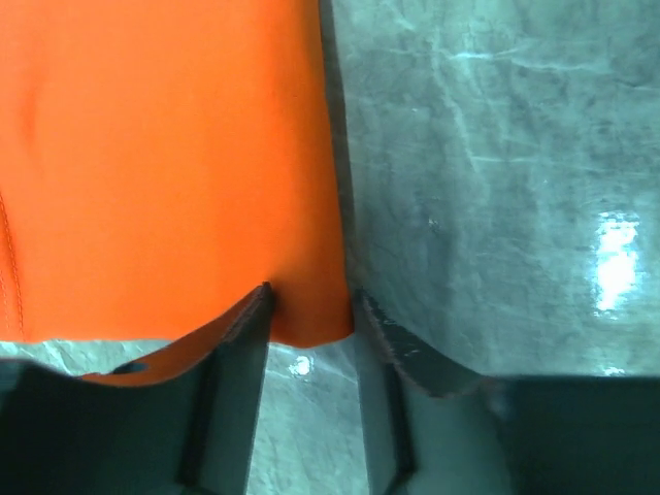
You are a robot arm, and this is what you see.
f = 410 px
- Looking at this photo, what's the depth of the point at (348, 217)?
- Measured from the camera, the point at (348, 217) is 152 mm away.
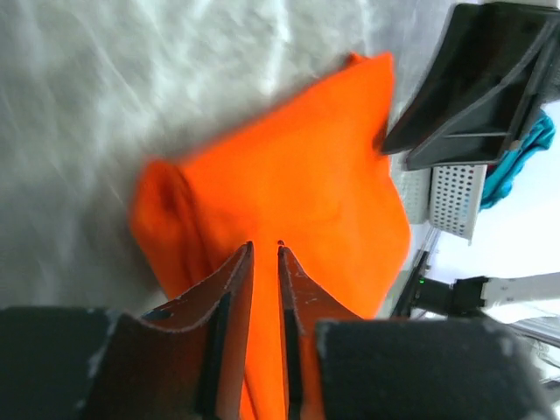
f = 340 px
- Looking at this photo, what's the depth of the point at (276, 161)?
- Measured from the camera, the point at (276, 161) is 177 mm away.
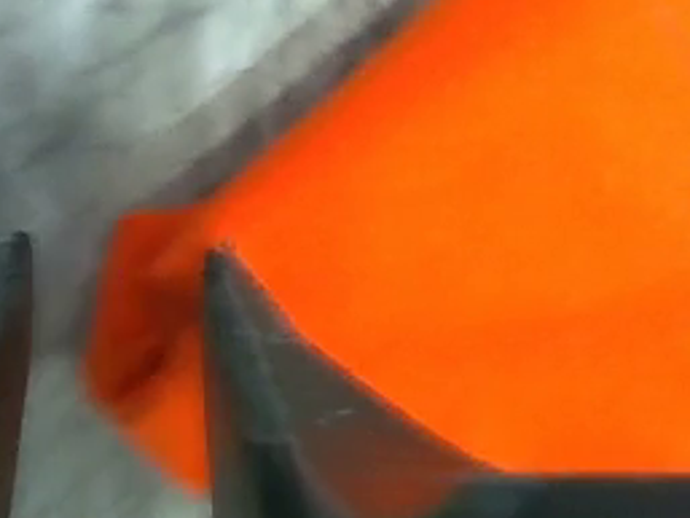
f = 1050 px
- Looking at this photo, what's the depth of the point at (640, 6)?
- Measured from the camera, the point at (640, 6) is 213 mm away.
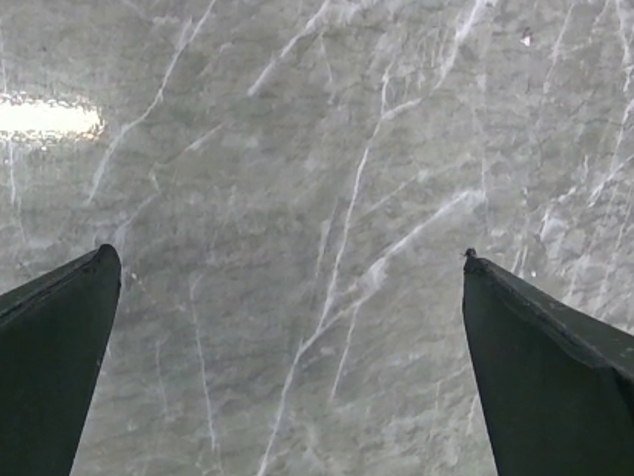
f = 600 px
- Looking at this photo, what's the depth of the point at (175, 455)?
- Measured from the camera, the point at (175, 455) is 334 mm away.
